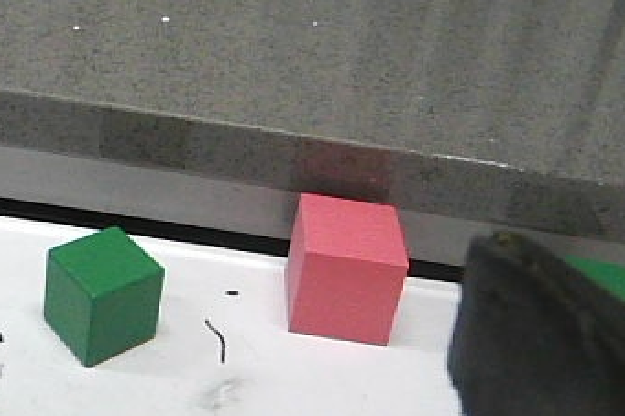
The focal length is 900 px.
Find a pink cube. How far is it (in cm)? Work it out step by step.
Position in the image: (345, 261)
Edge pixels: (336, 338), (357, 202)
Size in pixels = sqrt((357 - 336)^2 + (338 - 202)^2) = 138 px
Real size ≈ 8.2 cm
Distance = focal length * real size / size in pixels = 900 * 8.2 / 138 = 53.5 cm
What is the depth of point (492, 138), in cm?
58.9
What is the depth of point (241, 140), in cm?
56.6
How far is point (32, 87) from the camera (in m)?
0.574
